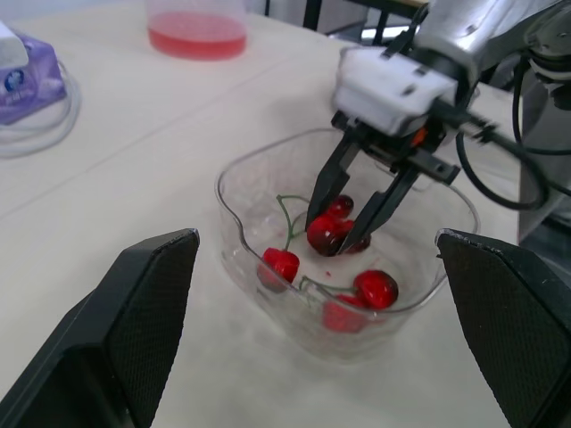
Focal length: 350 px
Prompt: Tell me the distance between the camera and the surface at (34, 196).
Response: ~293 millimeters

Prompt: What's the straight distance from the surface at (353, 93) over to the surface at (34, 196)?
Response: ~278 millimeters

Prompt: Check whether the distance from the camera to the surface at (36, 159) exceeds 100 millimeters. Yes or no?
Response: yes

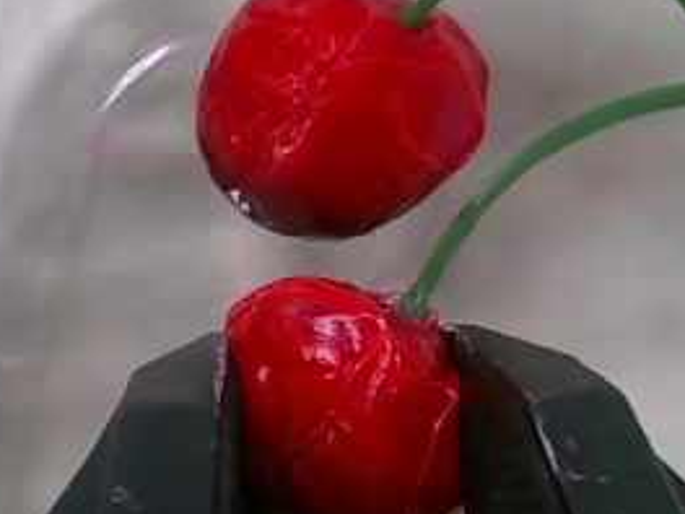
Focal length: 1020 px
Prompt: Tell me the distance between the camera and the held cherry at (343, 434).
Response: ~87 millimeters

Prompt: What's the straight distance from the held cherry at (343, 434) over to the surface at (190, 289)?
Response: ~54 millimeters

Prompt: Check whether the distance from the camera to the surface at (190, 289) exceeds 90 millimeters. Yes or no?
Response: yes

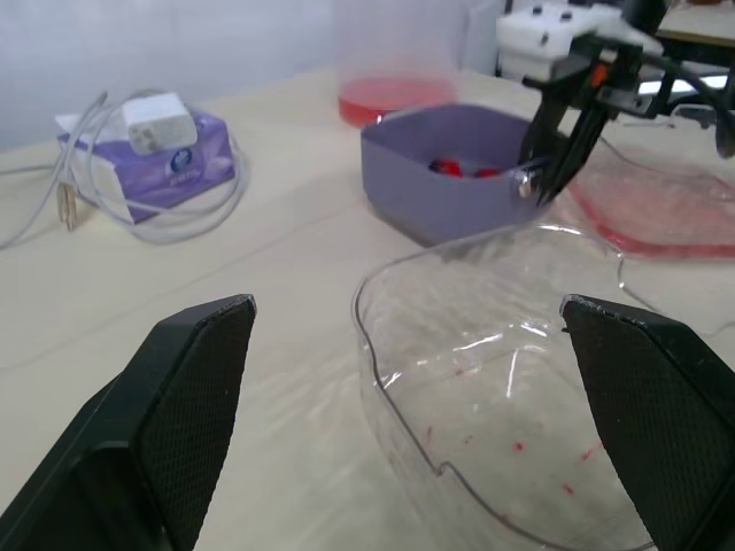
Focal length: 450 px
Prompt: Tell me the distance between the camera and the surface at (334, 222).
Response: ~397 millimeters

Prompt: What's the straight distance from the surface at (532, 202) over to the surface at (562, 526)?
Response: ~209 millimeters

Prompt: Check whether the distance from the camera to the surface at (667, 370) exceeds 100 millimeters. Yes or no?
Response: no

